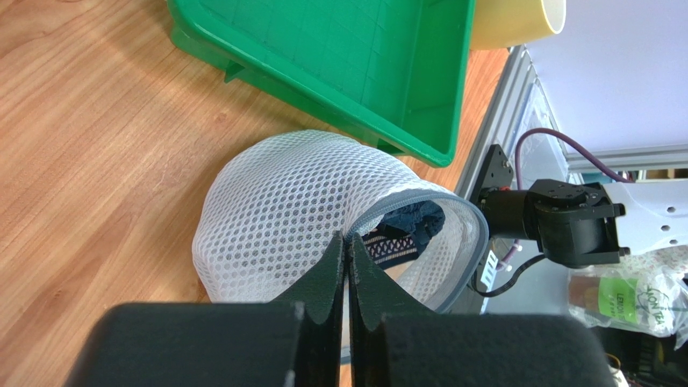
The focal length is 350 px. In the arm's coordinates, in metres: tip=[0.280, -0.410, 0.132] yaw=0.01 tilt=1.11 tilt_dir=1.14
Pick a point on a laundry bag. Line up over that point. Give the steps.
Laundry bag: at (274, 217)
Where the gripper would land: (316, 239)
Offset right in the image ≈ -0.012 m
Offset up in the image ≈ 0.010 m
Image right, in the arm's axes = (cos(yaw), sin(yaw)) = (cos(0.01), sin(0.01)) = (1.000, 0.010)
Image up, in the arm's axes = (-sin(yaw), cos(yaw)) = (-0.010, 1.000)
Move = offset right × image right + offset up × image up = -0.012 × (1.000, 0.010) + 0.010 × (-0.010, 1.000) = (-0.012, 0.010) m
Target = tip + move = (0.280, -0.410) + (-0.012, 0.010) = (0.268, -0.400) m
Length of the move = √((-0.012)² + 0.010²) = 0.016 m
Already lined up (within 0.02 m)? 0.016 < 0.02, so yes
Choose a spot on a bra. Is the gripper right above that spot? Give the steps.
Bra: at (411, 216)
Where the gripper would land: (316, 239)
Offset right in the image ≈ 0.044 m
Offset up in the image ≈ 0.012 m
Image right, in the arm's axes = (cos(yaw), sin(yaw)) = (cos(0.01), sin(0.01)) = (1.000, 0.010)
Image up, in the arm's axes = (-sin(yaw), cos(yaw)) = (-0.010, 1.000)
Move = offset right × image right + offset up × image up = 0.044 × (1.000, 0.010) + 0.012 × (-0.010, 1.000) = (0.044, 0.012) m
Target = tip + move = (0.280, -0.410) + (0.044, 0.012) = (0.324, -0.398) m
Length of the move = √(0.044² + 0.012²) = 0.046 m
Lined up (within 0.02 m)? 0.046 ≥ 0.02, so no
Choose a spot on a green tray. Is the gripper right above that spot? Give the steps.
Green tray: at (363, 72)
Where the gripper would land: (316, 239)
Offset right in the image ≈ 0.118 m
Offset up in the image ≈ 0.147 m
Image right, in the arm's axes = (cos(yaw), sin(yaw)) = (cos(0.01), sin(0.01)) = (1.000, 0.010)
Image up, in the arm's axes = (-sin(yaw), cos(yaw)) = (-0.010, 1.000)
Move = offset right × image right + offset up × image up = 0.118 × (1.000, 0.010) + 0.147 × (-0.010, 1.000) = (0.117, 0.148) m
Target = tip + move = (0.280, -0.410) + (0.117, 0.148) = (0.397, -0.262) m
Length of the move = √(0.117² + 0.148²) = 0.189 m
Lined up (within 0.02 m)? 0.189 ≥ 0.02, so no
